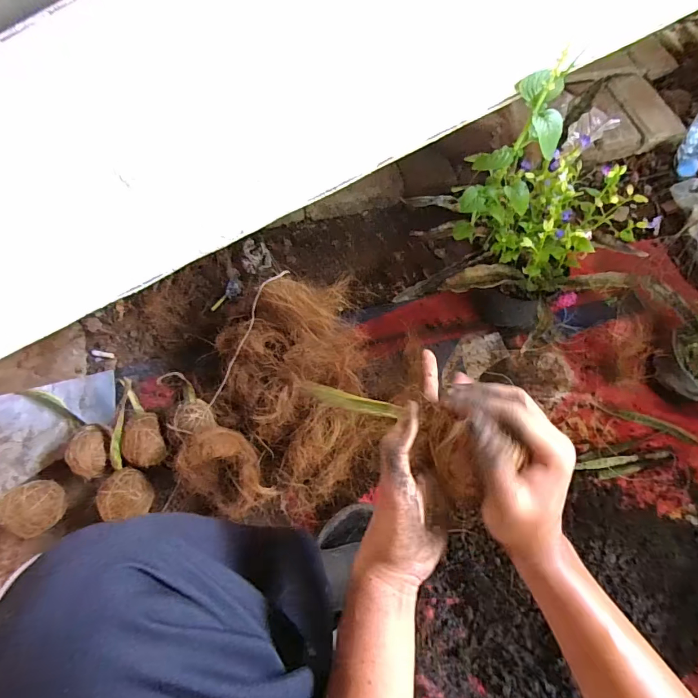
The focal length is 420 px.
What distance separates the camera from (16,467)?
25.69 inches

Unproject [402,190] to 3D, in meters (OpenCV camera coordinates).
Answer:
(0.111, -0.329, 0.859)

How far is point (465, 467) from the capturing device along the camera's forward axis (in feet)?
0.931

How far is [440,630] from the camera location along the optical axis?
0.565 metres

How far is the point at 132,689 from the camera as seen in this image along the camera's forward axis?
0.242m

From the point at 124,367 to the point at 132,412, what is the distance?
13.0cm

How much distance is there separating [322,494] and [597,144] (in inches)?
35.24

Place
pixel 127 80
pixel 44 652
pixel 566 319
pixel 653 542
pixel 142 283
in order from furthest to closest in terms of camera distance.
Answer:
pixel 566 319, pixel 653 542, pixel 142 283, pixel 127 80, pixel 44 652

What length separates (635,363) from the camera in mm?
667

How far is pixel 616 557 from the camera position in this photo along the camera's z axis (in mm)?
565

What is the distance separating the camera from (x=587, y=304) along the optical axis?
2.414 ft

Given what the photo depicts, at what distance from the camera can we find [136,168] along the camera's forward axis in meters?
0.455

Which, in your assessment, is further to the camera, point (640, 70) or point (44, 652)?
point (640, 70)

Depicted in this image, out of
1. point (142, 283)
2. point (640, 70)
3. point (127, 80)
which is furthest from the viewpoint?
point (640, 70)

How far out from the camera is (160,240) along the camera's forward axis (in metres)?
0.498

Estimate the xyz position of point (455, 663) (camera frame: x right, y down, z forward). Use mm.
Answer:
(138, 405, 551)

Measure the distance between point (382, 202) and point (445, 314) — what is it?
27.0cm

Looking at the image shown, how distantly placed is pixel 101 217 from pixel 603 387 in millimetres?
765

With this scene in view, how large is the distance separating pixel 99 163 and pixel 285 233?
16.83 inches

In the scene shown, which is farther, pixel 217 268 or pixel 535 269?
pixel 217 268

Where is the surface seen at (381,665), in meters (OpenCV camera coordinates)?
(0.022, 0.209, 0.284)

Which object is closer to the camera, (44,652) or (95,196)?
(44,652)

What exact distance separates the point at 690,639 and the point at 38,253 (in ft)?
3.138
